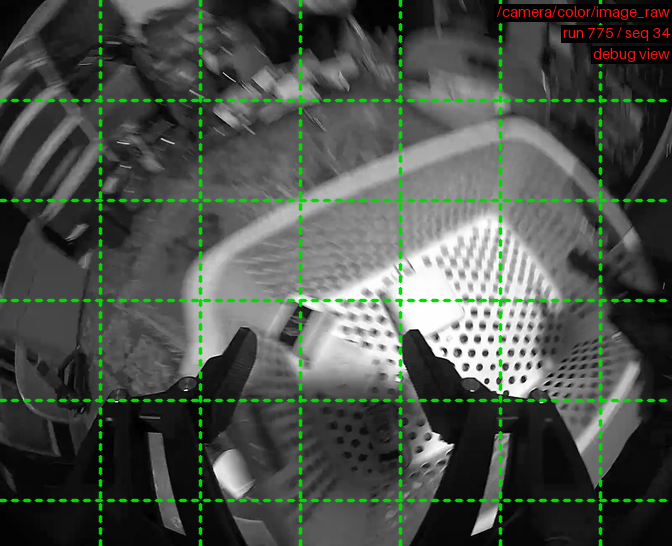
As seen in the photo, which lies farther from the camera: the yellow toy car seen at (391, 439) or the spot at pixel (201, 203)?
the spot at pixel (201, 203)

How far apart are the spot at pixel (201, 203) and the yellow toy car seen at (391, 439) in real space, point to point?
42.3 cm

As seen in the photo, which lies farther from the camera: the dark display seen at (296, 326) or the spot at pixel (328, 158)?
the spot at pixel (328, 158)

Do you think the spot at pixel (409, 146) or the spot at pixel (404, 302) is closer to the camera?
the spot at pixel (404, 302)

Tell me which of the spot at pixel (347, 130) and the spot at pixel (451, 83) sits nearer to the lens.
the spot at pixel (347, 130)

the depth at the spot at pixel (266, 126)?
46.7 cm

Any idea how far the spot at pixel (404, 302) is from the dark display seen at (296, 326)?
9.0 cm

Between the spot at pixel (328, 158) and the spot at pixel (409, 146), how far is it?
12.8 cm

